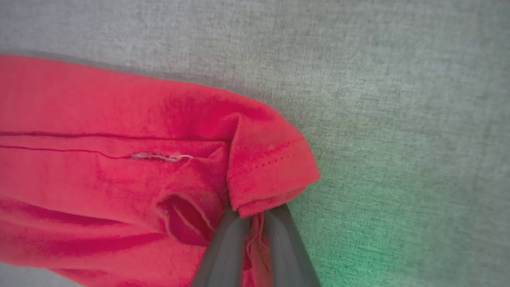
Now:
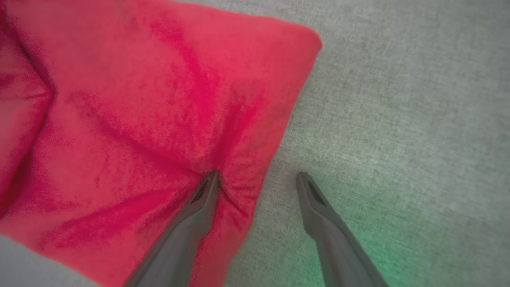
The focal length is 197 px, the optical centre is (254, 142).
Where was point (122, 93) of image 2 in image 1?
out of view
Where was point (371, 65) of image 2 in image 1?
[152, 33]
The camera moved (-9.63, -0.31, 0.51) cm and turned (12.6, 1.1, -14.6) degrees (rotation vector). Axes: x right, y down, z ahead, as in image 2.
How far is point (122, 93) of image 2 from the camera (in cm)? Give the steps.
Same point in image 1: out of view, so can't triangulate
Estimated depth ≈ 11.7 cm
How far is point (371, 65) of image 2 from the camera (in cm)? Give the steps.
Same point in image 1: (152, 33)
Lens distortion: small
Corrected for the turn = (152, 33) rotated by (-12.6, -1.1, 14.6) degrees = (181, 63)
Disparity in x = 181 − 371 = -190 px
Pixels from centre = 181 − 254 = -73 px
Depth = (focal length × move right − pixels from centre × move ahead) ÷ disparity = (197 × (-9.63) − (-73) × 0.51) ÷ (-190) = (-1897.11 − (-37.23)) ÷ (-190) = -1859.88 ÷ (-190) = 9.8 cm
